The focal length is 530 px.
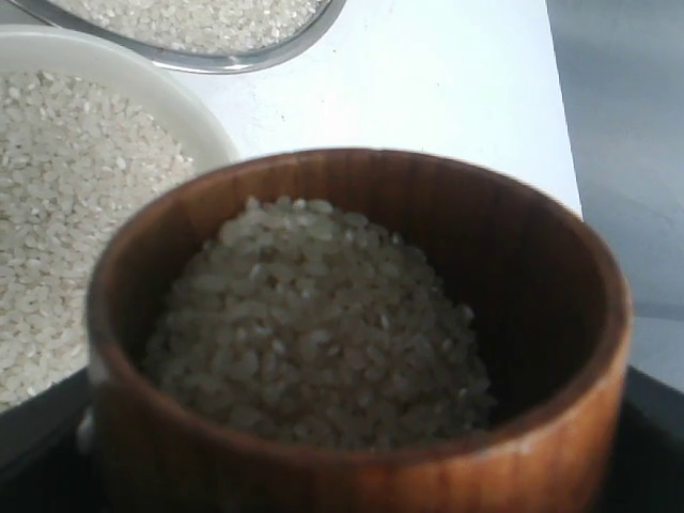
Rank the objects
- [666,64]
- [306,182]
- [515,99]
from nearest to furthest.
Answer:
[306,182], [515,99], [666,64]

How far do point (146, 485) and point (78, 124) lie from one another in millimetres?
150

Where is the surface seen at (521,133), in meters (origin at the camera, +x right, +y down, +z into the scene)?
(0.152, -0.085, 0.448)

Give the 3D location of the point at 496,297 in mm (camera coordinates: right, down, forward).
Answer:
(30, 12, 101)

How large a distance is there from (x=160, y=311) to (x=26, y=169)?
0.109m

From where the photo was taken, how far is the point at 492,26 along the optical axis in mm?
438

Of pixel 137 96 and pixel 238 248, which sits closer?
pixel 238 248

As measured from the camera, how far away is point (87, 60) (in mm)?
181

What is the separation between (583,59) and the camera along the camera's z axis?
0.695 m

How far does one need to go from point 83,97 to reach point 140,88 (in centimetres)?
2.0

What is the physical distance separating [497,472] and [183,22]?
220 mm

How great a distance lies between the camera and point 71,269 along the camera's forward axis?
17.1 cm

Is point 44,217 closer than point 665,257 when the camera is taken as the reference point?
Yes

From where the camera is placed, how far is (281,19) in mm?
255

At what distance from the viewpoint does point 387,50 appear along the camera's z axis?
1.148ft

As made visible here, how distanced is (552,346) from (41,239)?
0.151 metres

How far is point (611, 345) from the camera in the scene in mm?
67

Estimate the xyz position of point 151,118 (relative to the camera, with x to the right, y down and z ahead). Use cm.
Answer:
(-7.0, -4.3, 19.6)

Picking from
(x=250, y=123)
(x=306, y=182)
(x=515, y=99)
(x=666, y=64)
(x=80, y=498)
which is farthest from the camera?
(x=666, y=64)

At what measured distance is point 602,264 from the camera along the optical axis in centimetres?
7.8

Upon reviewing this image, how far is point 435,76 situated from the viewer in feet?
1.246

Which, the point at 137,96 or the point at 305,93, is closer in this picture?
the point at 137,96

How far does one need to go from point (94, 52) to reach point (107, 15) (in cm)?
3.0
